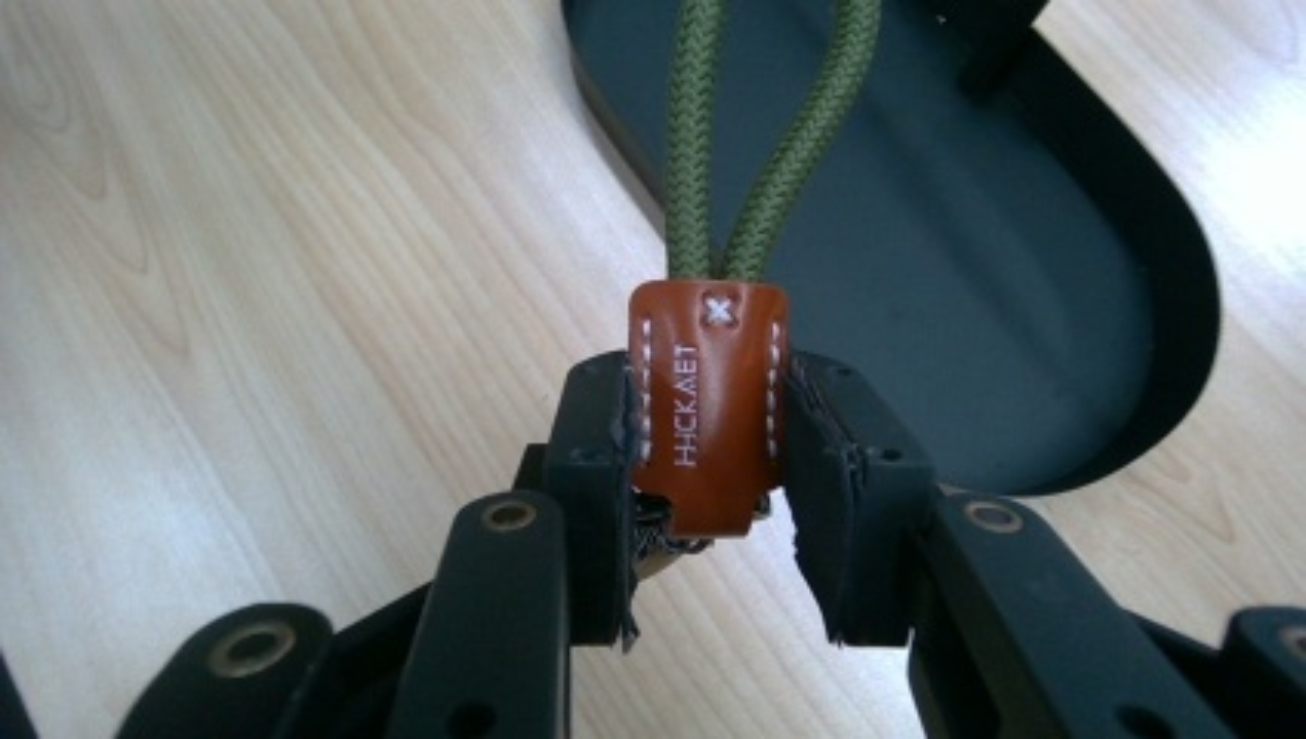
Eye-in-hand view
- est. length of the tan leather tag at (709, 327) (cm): 3.3
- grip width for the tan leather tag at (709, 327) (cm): 1.8
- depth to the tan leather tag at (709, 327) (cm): 8.5
